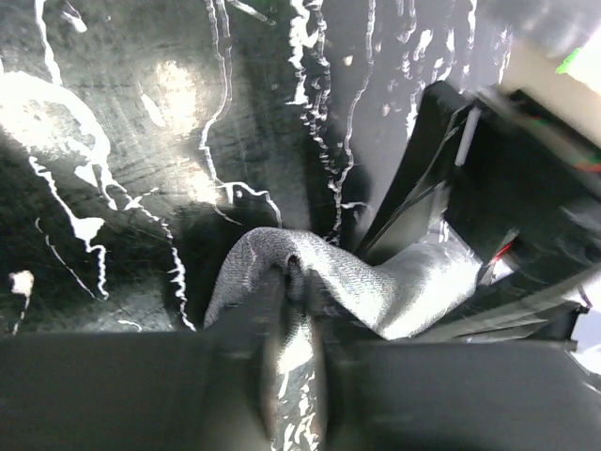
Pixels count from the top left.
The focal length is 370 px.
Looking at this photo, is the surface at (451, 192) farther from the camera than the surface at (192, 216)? yep
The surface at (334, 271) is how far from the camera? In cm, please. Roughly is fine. That's 16cm.
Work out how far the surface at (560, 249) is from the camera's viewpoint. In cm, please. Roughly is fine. Estimated at 14cm.
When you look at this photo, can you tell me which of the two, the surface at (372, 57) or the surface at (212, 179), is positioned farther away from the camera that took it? I think the surface at (372, 57).
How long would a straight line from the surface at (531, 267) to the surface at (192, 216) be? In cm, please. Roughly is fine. Somewhere around 13cm.
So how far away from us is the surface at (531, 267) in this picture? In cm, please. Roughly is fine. About 14cm from the camera.
